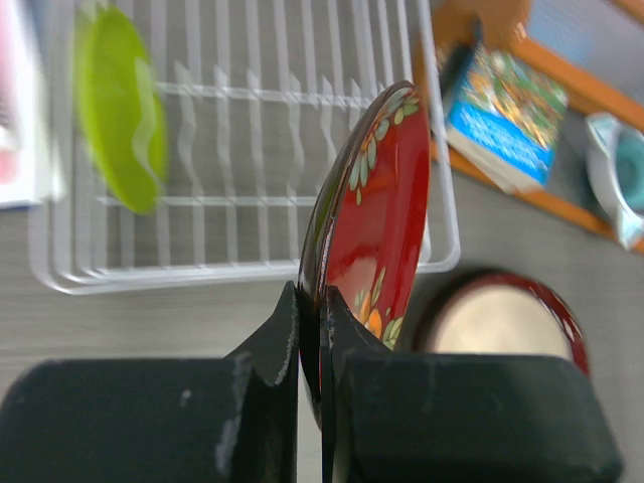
Q: please estimate depth for the red floral plate at (377, 221)
No need to be exact.
A: 8 inches
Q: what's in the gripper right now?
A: a red plate with a floral pattern
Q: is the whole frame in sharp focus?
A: No, the background is blurry while the gripped item is fairly sharp.
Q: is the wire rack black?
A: no, it's white
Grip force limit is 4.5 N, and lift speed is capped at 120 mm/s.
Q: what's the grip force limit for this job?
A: 4.5 N
